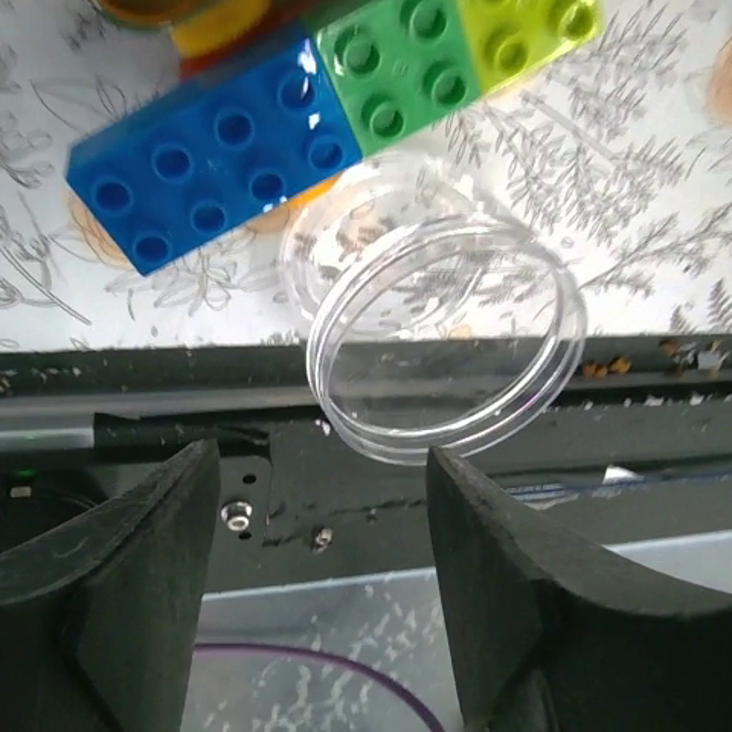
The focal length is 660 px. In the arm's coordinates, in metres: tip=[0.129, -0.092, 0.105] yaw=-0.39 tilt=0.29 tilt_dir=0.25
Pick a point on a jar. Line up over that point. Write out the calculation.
Jar: at (432, 290)
Spot straight below the gripper: (256, 244)
Error right in the picture ≈ 0.065 m
Error up in the picture ≈ -0.027 m
Picture right, in the arm's axes = (cos(yaw), sin(yaw)) = (cos(-0.39), sin(-0.39)) = (0.925, -0.380)
Picture up, in the arm's axes = (-sin(yaw), cos(yaw)) = (0.380, 0.925)
Move = error right · picture right + error up · picture up = 0.065 · (0.925, -0.380) + (-0.027) · (0.380, 0.925) = (0.050, -0.050) m
Target = tip + move = (0.129, -0.092) + (0.050, -0.050) = (0.179, -0.142) m
Length of the move = √(0.050² + (-0.050)²) = 0.071 m
Lined up already (within 0.02 m)? 0.071 ≥ 0.02, so no
